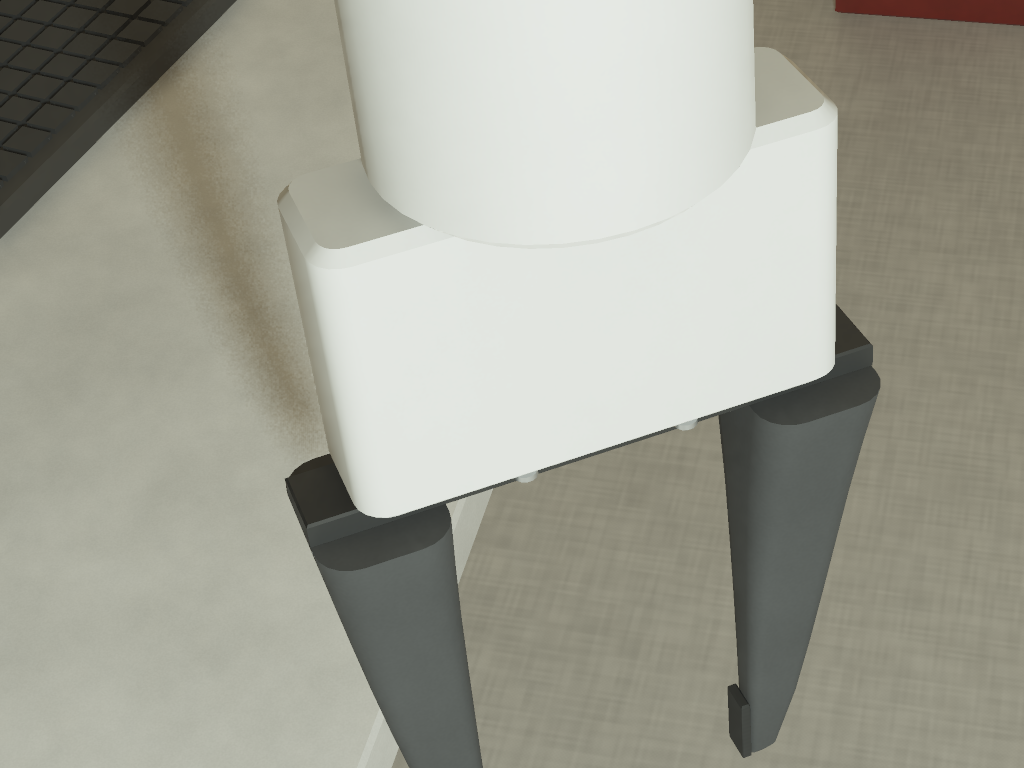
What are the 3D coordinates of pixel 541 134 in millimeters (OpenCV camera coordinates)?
(5, -40, 313)

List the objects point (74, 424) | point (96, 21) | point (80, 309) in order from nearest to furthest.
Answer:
1. point (74, 424)
2. point (80, 309)
3. point (96, 21)

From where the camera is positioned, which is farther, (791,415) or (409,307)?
(791,415)

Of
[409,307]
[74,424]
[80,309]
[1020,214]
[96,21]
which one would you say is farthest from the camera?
[1020,214]

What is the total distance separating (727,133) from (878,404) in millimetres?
1346

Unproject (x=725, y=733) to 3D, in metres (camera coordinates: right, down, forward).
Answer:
(0.153, 0.250, 1.414)

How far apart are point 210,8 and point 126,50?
5.6 cm

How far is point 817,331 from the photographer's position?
0.385m

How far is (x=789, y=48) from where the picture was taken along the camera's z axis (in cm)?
204.4

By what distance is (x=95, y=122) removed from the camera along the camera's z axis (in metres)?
0.922

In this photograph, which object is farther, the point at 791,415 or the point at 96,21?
the point at 96,21

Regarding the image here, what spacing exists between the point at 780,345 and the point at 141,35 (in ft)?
2.118

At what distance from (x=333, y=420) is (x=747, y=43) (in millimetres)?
104

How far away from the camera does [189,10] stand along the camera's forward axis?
3.224 ft

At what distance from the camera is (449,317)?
0.350 meters

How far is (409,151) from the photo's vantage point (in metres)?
0.326

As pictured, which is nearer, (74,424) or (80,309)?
(74,424)

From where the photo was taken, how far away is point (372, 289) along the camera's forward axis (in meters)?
0.341

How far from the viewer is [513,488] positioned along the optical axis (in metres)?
1.609

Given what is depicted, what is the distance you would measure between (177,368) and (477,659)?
716 millimetres

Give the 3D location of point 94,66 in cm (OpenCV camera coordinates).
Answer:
(-20.0, -15.2, 94.6)

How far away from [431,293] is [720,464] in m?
1.281

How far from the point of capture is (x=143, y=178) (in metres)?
0.905
